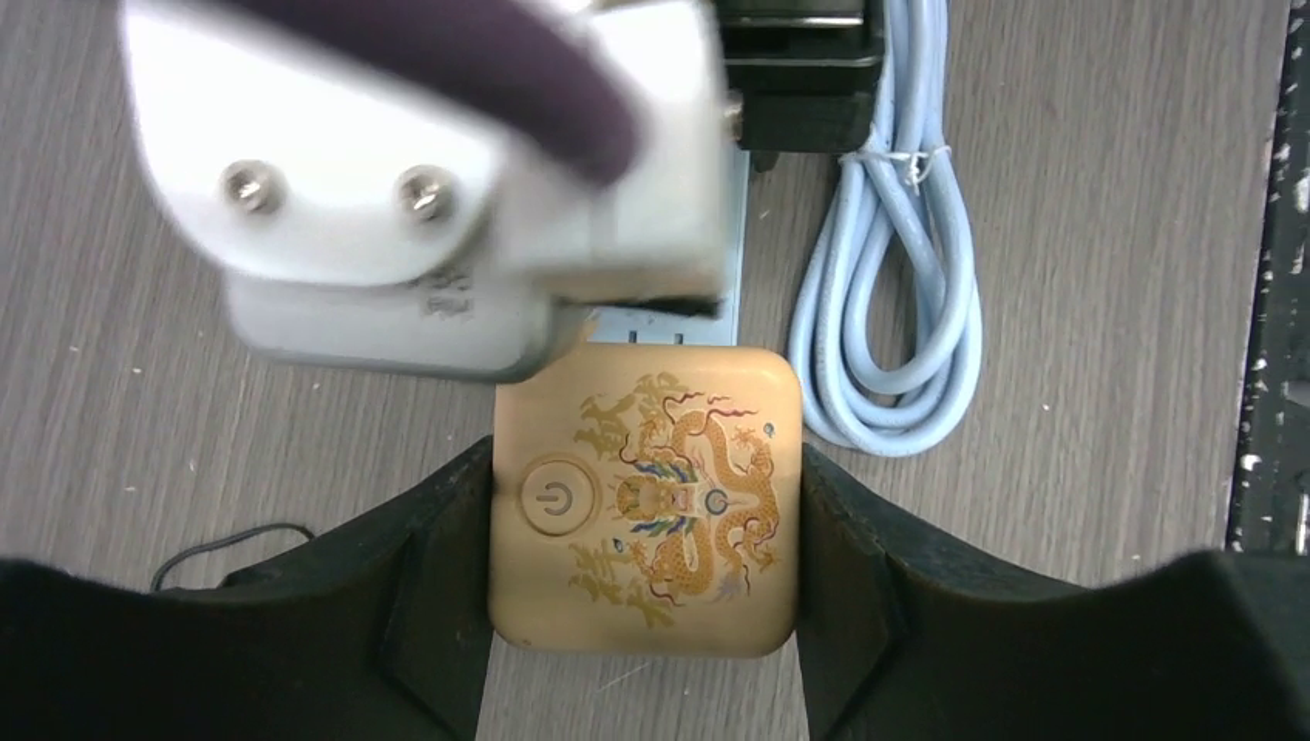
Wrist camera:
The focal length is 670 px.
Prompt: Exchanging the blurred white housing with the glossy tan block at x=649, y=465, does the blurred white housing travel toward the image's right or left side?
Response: Right.

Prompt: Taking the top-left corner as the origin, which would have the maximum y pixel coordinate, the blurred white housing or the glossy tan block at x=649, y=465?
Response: The glossy tan block.

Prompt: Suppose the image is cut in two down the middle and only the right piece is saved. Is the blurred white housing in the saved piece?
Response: No.

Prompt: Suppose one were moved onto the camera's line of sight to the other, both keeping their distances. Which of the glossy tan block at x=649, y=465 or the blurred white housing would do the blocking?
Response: The blurred white housing.

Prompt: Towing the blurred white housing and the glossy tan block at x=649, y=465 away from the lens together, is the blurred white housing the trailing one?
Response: Yes.

